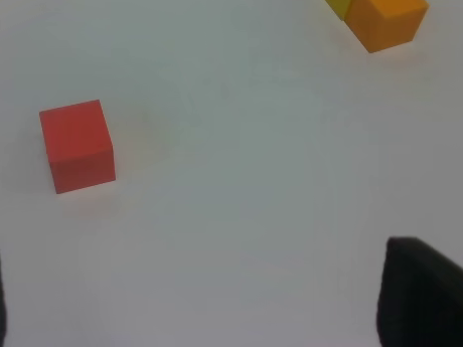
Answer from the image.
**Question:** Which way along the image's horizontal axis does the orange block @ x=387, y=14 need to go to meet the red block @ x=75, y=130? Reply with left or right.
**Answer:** left

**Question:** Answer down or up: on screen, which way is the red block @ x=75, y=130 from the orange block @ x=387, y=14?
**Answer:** down

